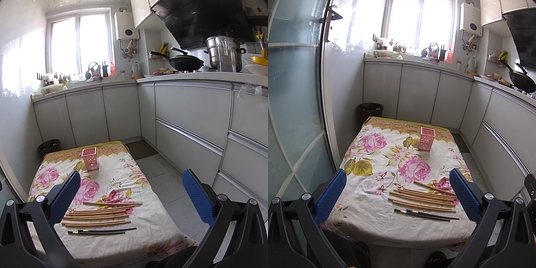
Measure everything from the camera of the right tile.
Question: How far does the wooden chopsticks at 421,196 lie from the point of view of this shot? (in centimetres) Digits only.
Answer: 44

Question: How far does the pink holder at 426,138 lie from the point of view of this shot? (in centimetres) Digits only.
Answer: 65

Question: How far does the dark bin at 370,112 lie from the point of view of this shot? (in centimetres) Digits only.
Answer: 111

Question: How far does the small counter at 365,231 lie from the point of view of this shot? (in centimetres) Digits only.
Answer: 29

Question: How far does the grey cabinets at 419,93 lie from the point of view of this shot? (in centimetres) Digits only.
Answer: 132

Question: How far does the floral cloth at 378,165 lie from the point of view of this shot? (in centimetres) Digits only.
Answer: 55

